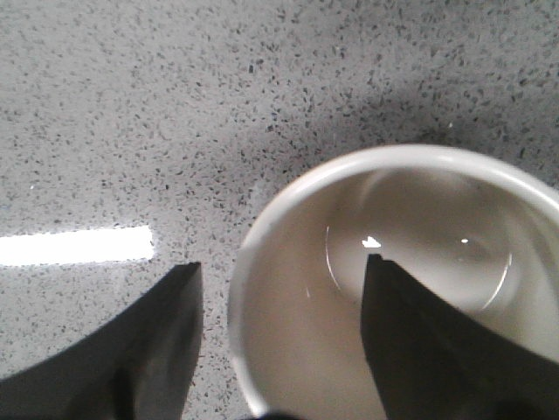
Of pixel 79,111 and pixel 23,394, the more distant from the viewpoint is pixel 79,111.
Straight-line distance, pixel 62,344 to pixel 43,143: 12 cm.
The z-distance from the camera to pixel 62,344 is 25 cm.
The range from the camera to pixel 43,143 is 24 cm.
